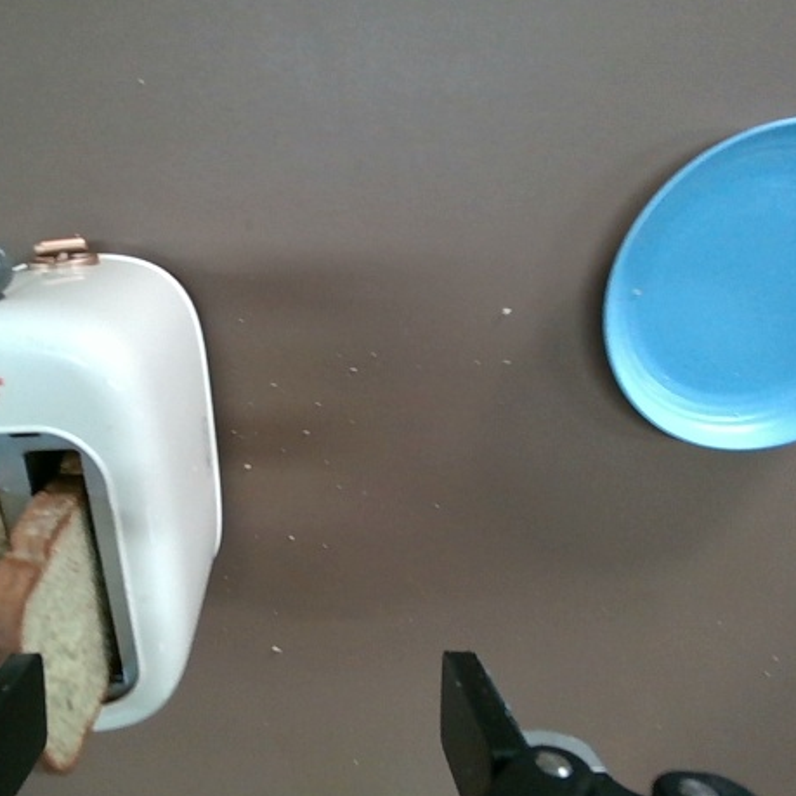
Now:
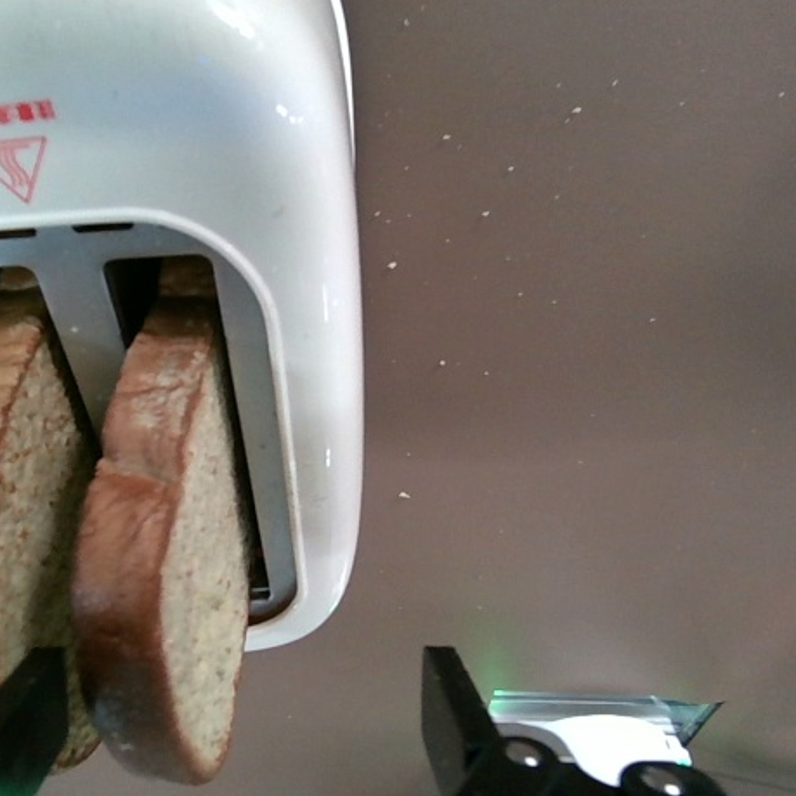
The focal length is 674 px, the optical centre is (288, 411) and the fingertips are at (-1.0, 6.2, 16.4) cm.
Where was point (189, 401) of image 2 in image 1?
[58, 524]
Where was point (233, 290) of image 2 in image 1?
[90, 468]
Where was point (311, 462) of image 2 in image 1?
[138, 571]
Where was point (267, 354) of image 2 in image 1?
[108, 503]
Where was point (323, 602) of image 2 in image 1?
[159, 689]
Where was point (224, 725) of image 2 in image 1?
[71, 744]
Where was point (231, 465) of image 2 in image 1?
[92, 575]
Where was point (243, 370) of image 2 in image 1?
[98, 514]
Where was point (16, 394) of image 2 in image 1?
out of view
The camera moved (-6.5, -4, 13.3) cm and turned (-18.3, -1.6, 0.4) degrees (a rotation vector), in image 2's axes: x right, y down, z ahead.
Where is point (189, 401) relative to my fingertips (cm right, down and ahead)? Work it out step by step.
Same point in image 1: (58, 524)
Lens distortion: small
Without the rotation = (58, 524) rotated by (18.3, 1.6, -0.4) degrees = (80, 308)
Disparity in x = 80 − 189 = -109 px
Pixels from centre = 80 − 288 = -208 px
Depth = (focal length × move right − pixels from centre × move ahead) / disparity = (674 × (-6.5) − (-208) × 13.3) / (-109) = (-4381 − (-2766.4)) / (-109) = -1614.6 / (-109) = 14.8 cm
Right of the camera = (x − centre x) × depth / focal length = (189 − 288) × 14.8 / 674 = -2.2 cm
Down from the camera = (y − centre y) × depth / focal length = (401 − 411) × 14.8 / 674 = -0.2 cm
Offset = (right, down, depth) − fingertips = (-2.2, -0.2, 14.8) − (-1.0, 6.2, 16.4) = (-1.2, -6.4, -1.6) cm
Between the fingers? no
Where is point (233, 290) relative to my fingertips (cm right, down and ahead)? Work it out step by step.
Same point in image 1: (90, 468)
Lens distortion: small
Without the rotation = (90, 468) rotated by (18.3, 1.6, -0.4) degrees = (106, 251)
Disparity in x = 106 − 233 = -127 px
Pixels from centre = 106 − 288 = -182 px
Depth = (focal length × move right − pixels from centre × move ahead) / disparity = (674 × (-6.5) − (-182) × 13.3) / (-127) = (-4381 − (-2420.6)) / (-127) = -1960.4 / (-127) = 15.4 cm
Right of the camera = (x − centre x) × depth / focal length = (233 − 288) × 15.4 / 674 = -1.3 cm
Down from the camera = (y − centre y) × depth / focal length = (290 − 411) × 15.4 / 674 = -2.8 cm
Offset = (right, down, depth) − fingertips = (-1.3, -2.8, 15.4) − (-1.0, 6.2, 16.4) = (-0.3, -9.0, -1.0) cm
Between the fingers? no
